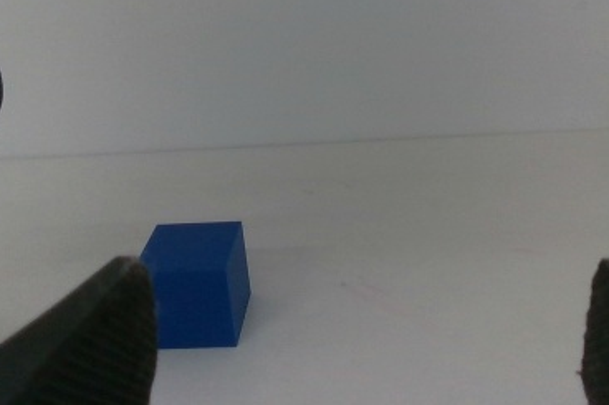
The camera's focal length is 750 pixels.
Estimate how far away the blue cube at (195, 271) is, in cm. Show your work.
True size ≈ 6.8 cm
Edge pixels: (192, 224), (201, 347)
Apparent size = √((201 - 192)² + (347 - 224)²) = 123 px
Distance from the camera = focal length × true size / apparent size = 750 × 6.8 / 123 = 41.5 cm
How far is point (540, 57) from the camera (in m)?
0.640
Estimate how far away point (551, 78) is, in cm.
64.6
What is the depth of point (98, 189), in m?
0.620
